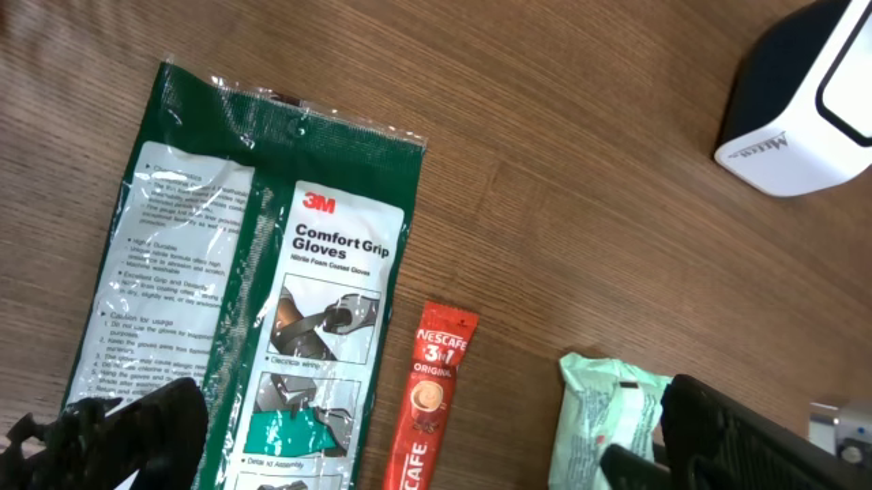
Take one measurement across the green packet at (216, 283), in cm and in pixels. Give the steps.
Real size ≈ 13.2 cm
Edge pixels: (104, 254), (385, 328)
Size in the image = √((385 − 104)² + (328 − 254)²) = 291 px
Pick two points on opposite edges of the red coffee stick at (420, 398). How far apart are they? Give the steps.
Real size ≈ 2.6 cm
Edge pixels: (405, 394), (448, 407)
Size in the image = √((448 − 405)² + (407 − 394)²) = 45 px
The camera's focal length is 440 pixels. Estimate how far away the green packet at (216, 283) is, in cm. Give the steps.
Depth = focal length × real size ÷ size in the image = 440 × 13.2 ÷ 291 = 20.0 cm
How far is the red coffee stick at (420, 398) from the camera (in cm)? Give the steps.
Depth = focal length × real size ÷ size in the image = 440 × 2.6 ÷ 45 = 25.4 cm
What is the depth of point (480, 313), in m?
0.265
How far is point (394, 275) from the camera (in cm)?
24.5
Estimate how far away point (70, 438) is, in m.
0.067
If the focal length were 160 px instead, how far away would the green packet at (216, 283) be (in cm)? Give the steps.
Depth = focal length × real size ÷ size in the image = 160 × 13.2 ÷ 291 = 7.3 cm
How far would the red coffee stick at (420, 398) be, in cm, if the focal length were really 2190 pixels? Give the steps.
Depth = focal length × real size ÷ size in the image = 2190 × 2.6 ÷ 45 = 126.5 cm
